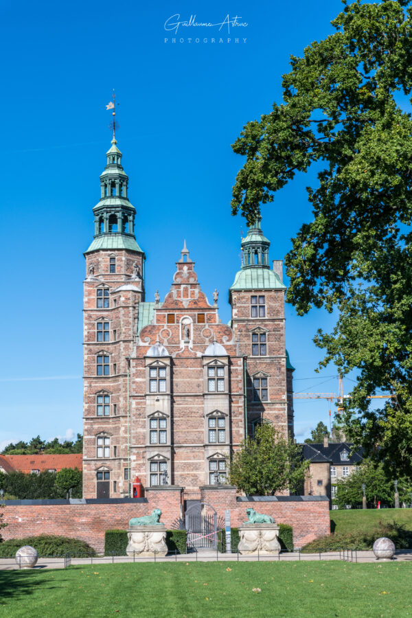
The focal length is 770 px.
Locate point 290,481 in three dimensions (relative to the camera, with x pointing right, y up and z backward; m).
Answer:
(5.01, -10.28, -45.62)

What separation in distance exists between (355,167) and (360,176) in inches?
14.6

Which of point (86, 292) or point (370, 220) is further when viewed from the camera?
point (86, 292)

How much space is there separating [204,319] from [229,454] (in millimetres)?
9059

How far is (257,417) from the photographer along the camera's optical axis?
5294 cm

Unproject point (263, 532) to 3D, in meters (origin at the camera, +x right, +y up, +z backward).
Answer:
(2.36, -9.18, -31.48)

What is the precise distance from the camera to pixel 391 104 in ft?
73.7

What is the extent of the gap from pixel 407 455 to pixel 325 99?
1187 cm

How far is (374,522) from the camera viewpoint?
151 feet

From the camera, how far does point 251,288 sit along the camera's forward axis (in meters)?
55.2

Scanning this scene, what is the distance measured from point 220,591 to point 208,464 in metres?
28.2

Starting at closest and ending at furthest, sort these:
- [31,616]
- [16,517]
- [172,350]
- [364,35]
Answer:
[31,616], [364,35], [16,517], [172,350]

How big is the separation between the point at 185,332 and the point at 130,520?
65.8ft

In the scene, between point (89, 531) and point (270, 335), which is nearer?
point (89, 531)

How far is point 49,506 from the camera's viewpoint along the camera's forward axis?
35.4 meters

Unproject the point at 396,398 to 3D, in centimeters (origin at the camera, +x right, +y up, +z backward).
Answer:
(614, -289, -2472)

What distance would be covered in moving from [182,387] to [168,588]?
1160 inches

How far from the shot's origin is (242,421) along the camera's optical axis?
162 ft

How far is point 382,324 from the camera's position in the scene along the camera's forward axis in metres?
23.8

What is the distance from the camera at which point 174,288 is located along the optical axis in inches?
2026

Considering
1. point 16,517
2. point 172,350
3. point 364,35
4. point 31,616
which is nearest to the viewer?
point 31,616

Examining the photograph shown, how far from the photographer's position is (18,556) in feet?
89.0
